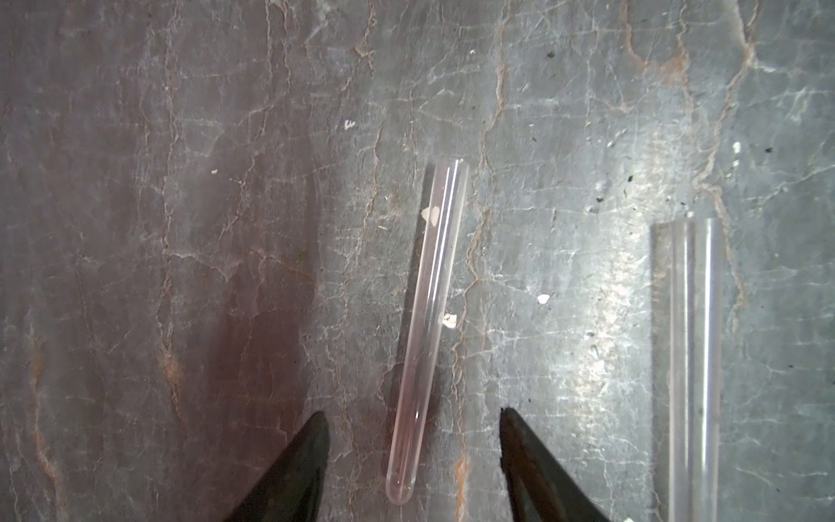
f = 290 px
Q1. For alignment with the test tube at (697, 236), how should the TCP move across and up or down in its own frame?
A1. 0.119 meters right and 0.040 meters up

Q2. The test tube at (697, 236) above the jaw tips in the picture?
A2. yes

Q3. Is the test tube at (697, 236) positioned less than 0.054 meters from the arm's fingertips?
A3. no

